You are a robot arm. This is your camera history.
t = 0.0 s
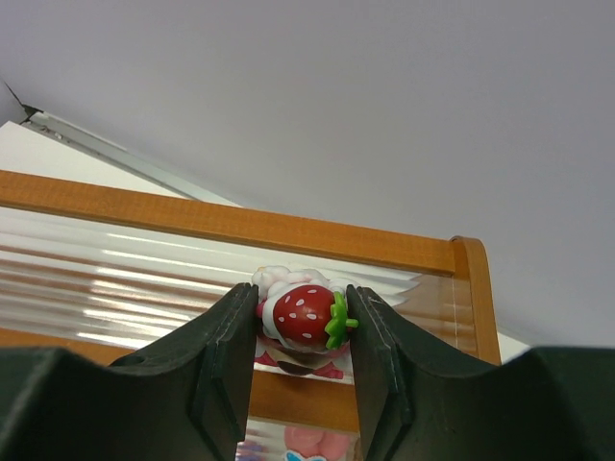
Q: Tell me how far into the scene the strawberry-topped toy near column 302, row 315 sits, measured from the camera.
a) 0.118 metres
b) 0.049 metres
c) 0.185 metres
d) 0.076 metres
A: a
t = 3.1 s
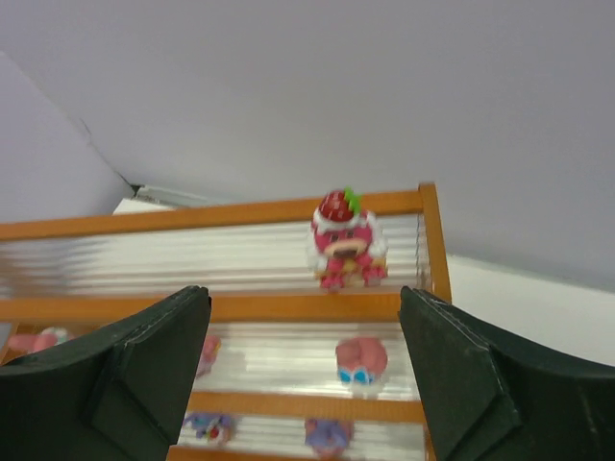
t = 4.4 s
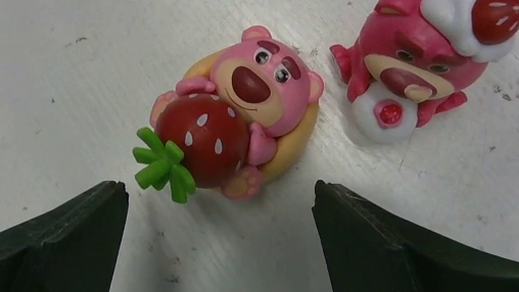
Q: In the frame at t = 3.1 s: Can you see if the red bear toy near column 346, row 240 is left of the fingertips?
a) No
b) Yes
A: a
